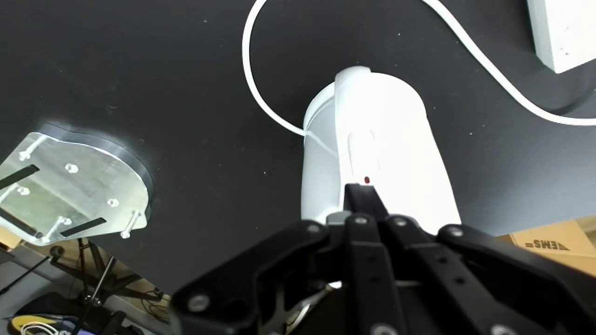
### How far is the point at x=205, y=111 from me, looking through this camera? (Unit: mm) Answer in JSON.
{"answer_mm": 391}

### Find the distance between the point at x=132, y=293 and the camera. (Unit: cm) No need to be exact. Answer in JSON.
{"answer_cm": 194}

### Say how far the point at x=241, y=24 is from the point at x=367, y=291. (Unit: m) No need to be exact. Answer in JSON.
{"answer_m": 0.30}

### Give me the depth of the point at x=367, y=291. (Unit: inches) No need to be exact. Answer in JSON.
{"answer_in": 3}

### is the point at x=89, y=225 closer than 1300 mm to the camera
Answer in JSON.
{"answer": true}

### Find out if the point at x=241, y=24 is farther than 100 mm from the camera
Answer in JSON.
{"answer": true}

